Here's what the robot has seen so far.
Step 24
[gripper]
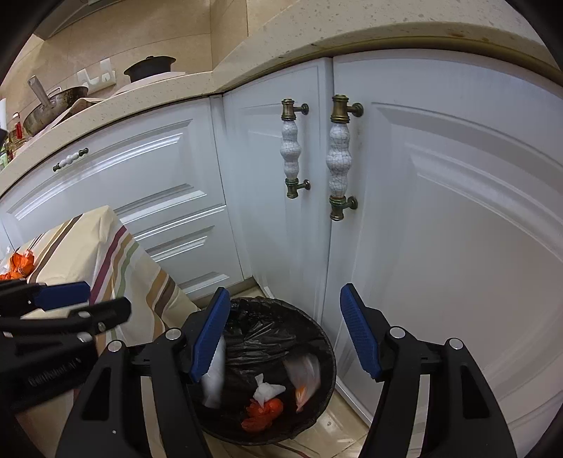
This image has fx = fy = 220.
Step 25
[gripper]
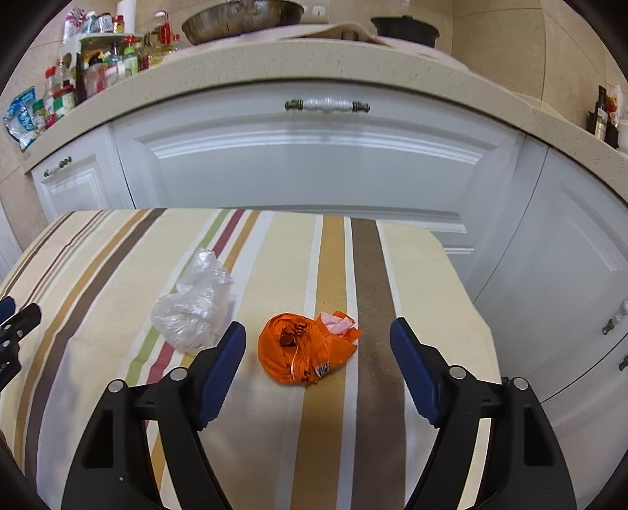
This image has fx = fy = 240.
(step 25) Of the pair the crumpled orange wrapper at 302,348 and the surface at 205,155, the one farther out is the surface at 205,155.
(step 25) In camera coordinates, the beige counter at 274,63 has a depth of 233 millimeters.
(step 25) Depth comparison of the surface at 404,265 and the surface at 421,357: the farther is the surface at 404,265.
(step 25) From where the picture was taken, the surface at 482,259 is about 508 millimeters away.
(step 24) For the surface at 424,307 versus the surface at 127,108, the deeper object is the surface at 127,108.
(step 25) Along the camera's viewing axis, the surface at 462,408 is 54 millimeters out.
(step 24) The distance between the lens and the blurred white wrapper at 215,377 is 306 millimeters.
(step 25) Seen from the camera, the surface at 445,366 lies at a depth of 77 millimeters.
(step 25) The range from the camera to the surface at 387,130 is 324 millimeters.
